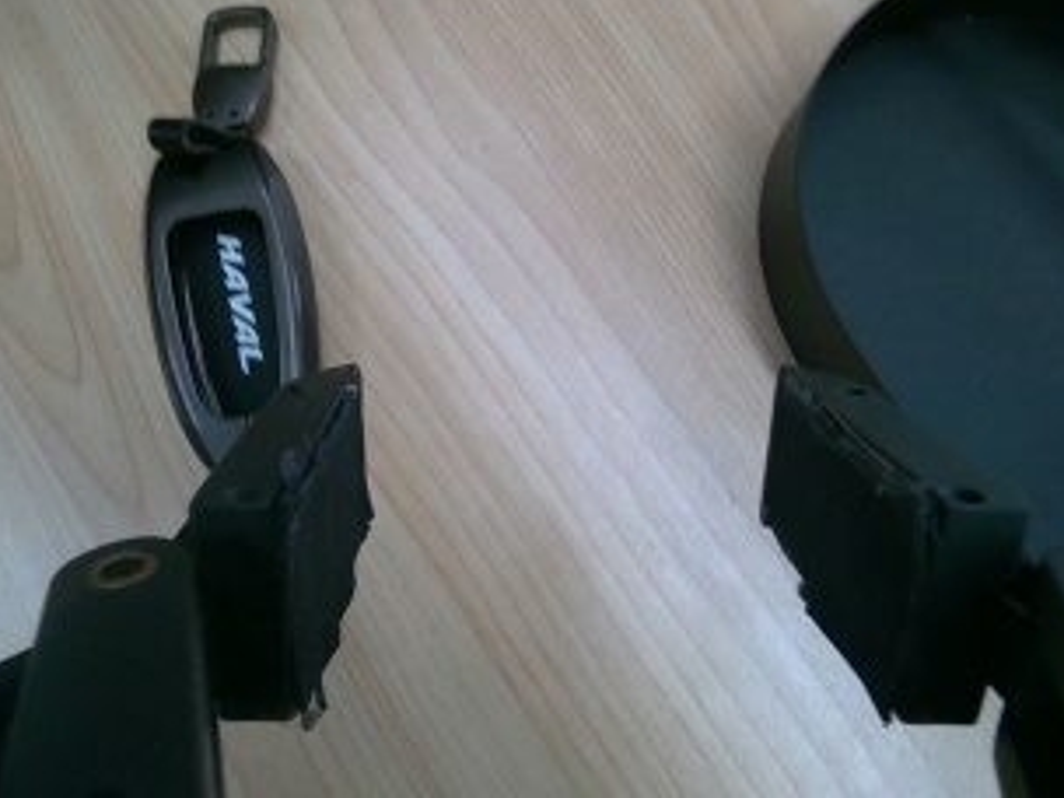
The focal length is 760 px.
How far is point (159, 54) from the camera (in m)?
0.225
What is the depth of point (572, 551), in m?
0.194
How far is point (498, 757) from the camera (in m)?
0.182
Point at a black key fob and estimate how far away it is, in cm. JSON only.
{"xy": [229, 250], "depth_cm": 19.3}
